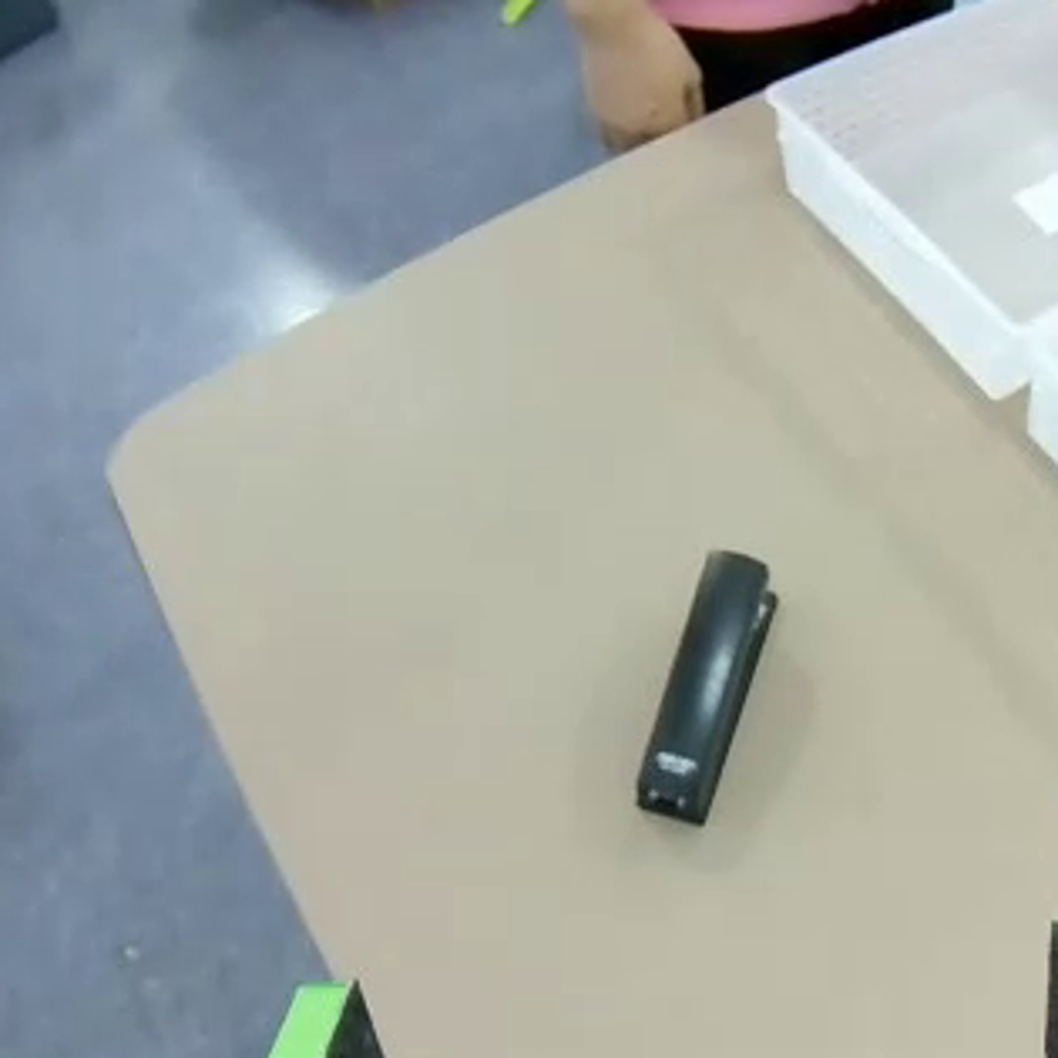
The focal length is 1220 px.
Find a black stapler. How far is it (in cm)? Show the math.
Location: (730, 616)
Edges: (666, 812), (748, 560)
Size in pixels = sqrt((748 - 666)**2 + (812 - 560)**2) = 265 px
Real size ~ 11.7 cm
Depth = focal length * real size / size in pixels = 1220 * 11.7 / 265 = 53.9 cm
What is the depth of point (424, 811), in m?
0.561
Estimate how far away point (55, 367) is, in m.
1.917
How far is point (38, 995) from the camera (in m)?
1.449
